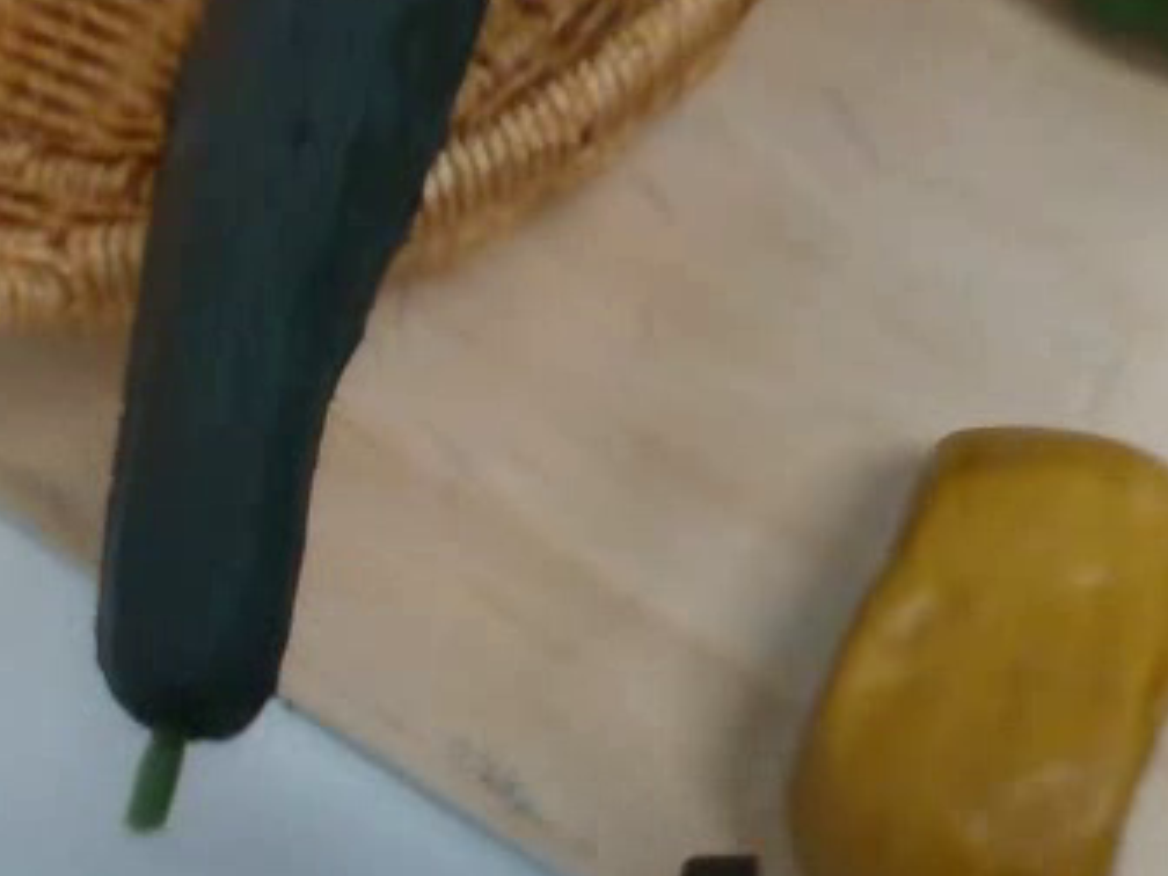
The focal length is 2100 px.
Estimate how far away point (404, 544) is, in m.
0.360
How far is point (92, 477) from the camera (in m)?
0.358
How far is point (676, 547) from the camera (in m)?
0.363
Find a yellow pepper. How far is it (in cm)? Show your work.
Position in the image: (1002, 703)
Opposite edges: (838, 653), (1150, 763)
Apparent size = √((1150 − 838)² + (763 − 653)²) = 331 px
True size ≈ 4.9 cm
Distance = focal length × true size ÷ apparent size = 2100 × 4.9 ÷ 331 = 31.1 cm
